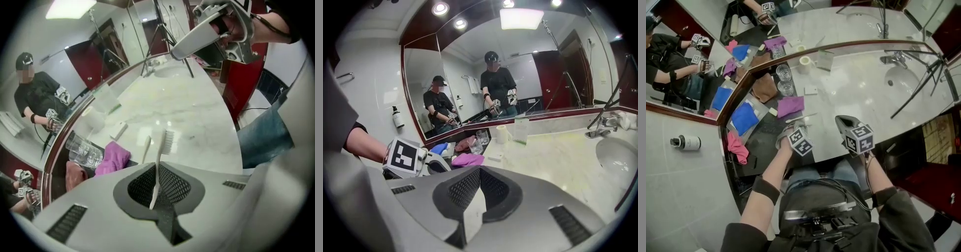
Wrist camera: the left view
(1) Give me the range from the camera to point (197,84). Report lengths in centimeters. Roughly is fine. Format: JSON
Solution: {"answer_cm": 34}
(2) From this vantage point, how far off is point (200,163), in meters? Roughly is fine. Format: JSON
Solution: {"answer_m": 0.14}
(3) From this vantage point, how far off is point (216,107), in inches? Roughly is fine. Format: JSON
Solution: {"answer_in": 9}
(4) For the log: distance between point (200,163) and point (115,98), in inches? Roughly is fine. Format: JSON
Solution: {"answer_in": 18}
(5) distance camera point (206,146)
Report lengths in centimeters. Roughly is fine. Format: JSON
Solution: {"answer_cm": 16}
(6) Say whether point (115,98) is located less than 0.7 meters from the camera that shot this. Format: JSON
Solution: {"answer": true}
